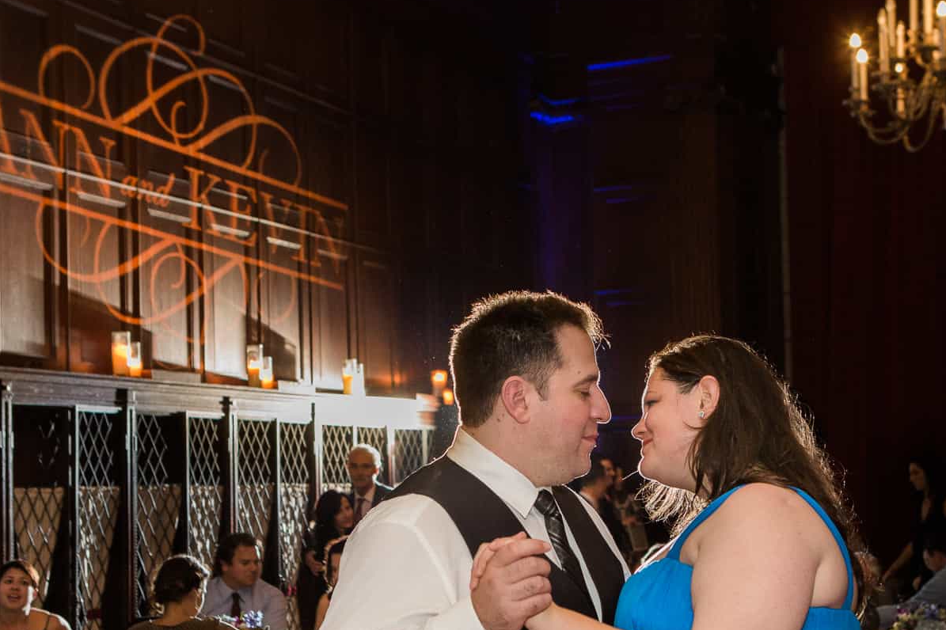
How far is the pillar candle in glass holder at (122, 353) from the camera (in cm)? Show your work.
Edge pixels: (120, 330), (120, 375)
Real span ~ 21.4 cm
Span in pixels = 375 - 330 = 45 px
Focal length ~ 1410 px
Depth = focal length * real span / span in pixels = 1410 * 21.4 / 45 = 670.5 cm
